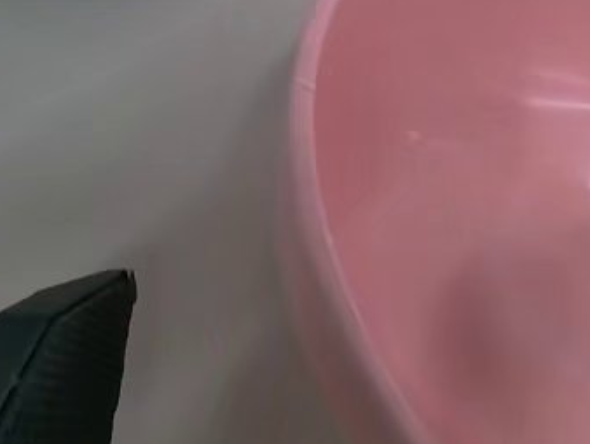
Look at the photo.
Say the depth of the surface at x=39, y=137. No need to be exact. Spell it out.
one hundred thirty-six millimetres
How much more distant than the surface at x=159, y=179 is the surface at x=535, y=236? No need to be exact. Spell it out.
twenty-nine millimetres
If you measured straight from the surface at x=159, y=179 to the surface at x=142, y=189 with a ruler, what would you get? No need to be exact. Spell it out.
four millimetres
